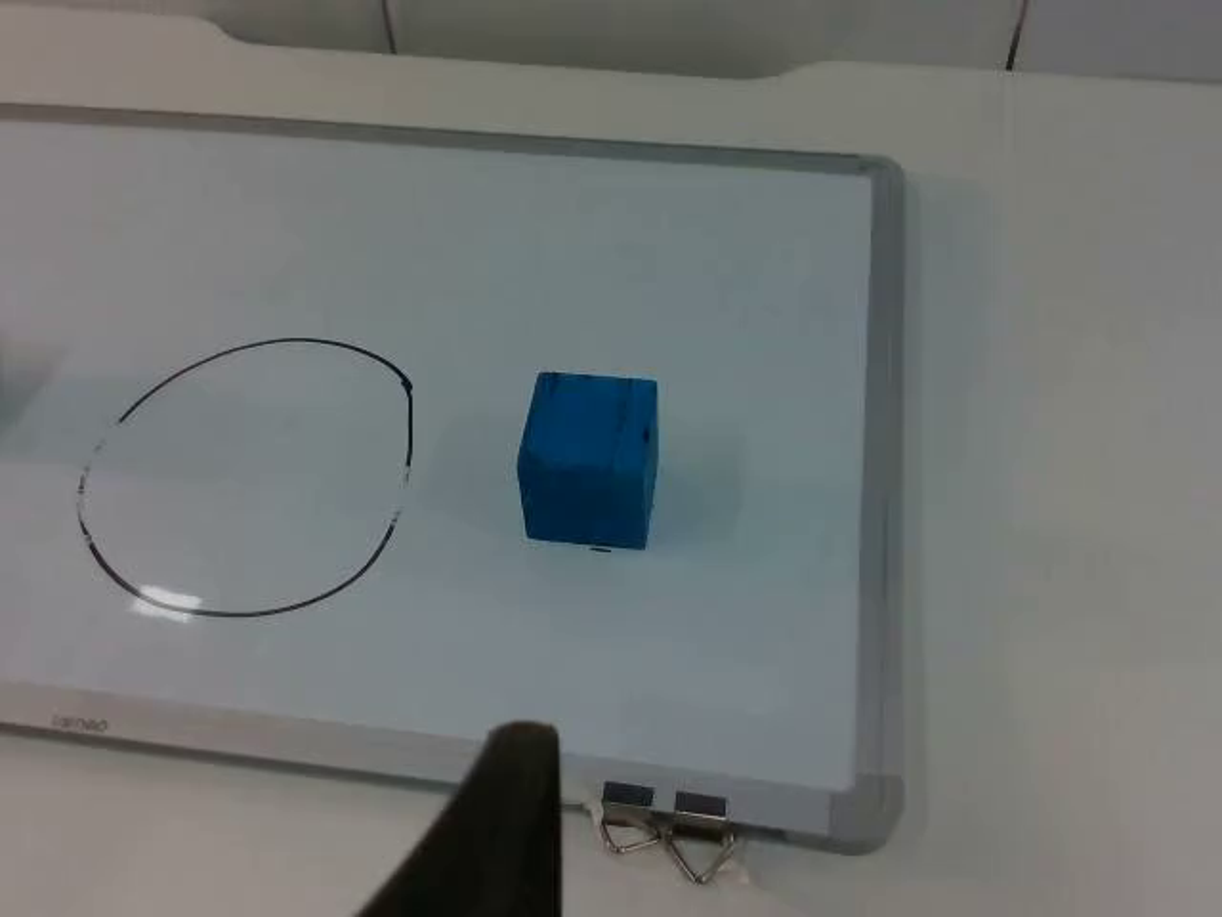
Prompt: Could you tell me whether the blue cube would fit into a gap 4.1 centimetres wide? True or false?
Response: false

Prompt: Would the circle make it through a 30 centimetres-wide passage? True or false?
Response: true

Prompt: Please tell me the depth of the circle as seen from the camera.
Response: roughly 50 centimetres

Prompt: What's the distance from my viewpoint to the whiteboard?
Response: roughly 59 centimetres

